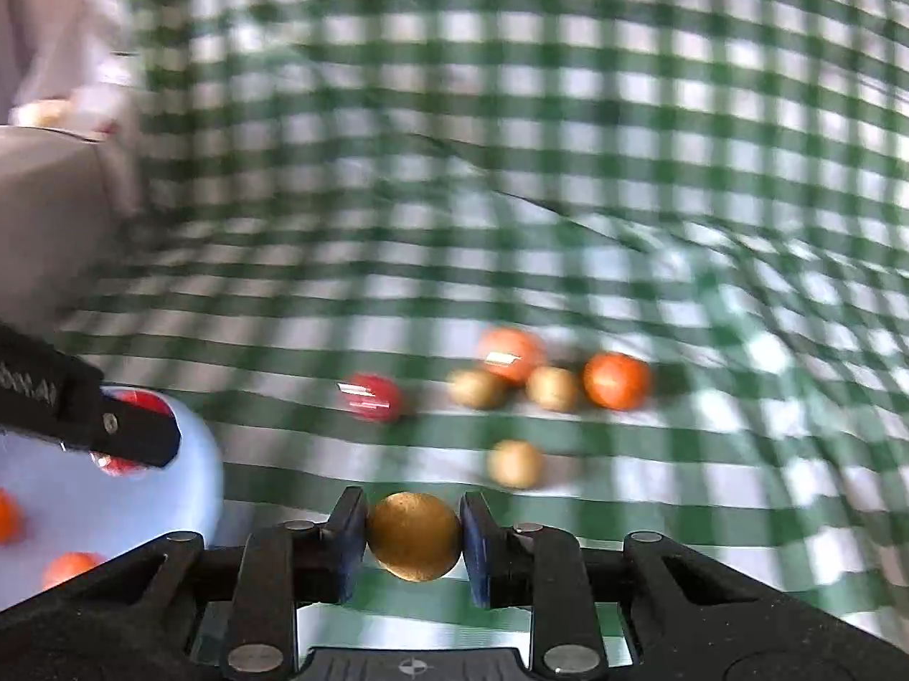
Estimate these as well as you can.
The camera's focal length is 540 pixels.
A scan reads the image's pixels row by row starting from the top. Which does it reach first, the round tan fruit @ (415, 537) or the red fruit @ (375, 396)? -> the red fruit
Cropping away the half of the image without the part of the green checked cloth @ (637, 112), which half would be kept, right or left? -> right
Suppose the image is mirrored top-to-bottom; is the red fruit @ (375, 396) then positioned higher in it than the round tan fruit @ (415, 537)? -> no
